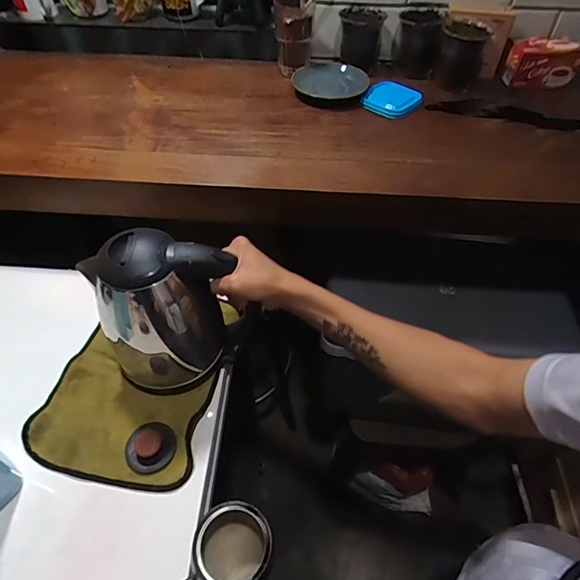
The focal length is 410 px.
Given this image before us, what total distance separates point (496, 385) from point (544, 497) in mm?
929

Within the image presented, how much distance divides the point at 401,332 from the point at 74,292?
0.502 metres

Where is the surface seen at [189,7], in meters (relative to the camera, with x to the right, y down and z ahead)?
(-0.198, -0.556, 0.809)

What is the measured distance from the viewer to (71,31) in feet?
2.851

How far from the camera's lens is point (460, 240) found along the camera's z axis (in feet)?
2.146

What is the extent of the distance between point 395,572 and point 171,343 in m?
1.029

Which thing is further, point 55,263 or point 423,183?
point 55,263

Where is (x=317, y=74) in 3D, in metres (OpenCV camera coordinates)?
(0.052, -0.402, 0.769)

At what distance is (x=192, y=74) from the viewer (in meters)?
0.813

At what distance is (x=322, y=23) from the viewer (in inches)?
30.34

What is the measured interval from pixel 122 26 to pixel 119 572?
949 millimetres

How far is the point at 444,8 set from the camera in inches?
29.04

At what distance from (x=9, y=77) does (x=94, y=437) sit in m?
0.678

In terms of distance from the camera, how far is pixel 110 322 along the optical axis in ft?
1.638

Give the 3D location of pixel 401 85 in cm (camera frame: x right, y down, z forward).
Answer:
(19.7, -36.4, 73.2)

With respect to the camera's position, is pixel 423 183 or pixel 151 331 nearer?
pixel 151 331

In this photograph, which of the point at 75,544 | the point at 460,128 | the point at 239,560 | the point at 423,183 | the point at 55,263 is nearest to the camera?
the point at 239,560

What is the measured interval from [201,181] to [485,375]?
44.9cm

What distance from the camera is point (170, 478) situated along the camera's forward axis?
1.640 ft

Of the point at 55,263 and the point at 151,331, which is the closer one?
the point at 151,331

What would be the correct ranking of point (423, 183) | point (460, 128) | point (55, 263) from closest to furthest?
point (423, 183)
point (460, 128)
point (55, 263)

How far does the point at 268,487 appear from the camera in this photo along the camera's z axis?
1266mm

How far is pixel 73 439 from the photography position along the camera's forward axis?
534 millimetres
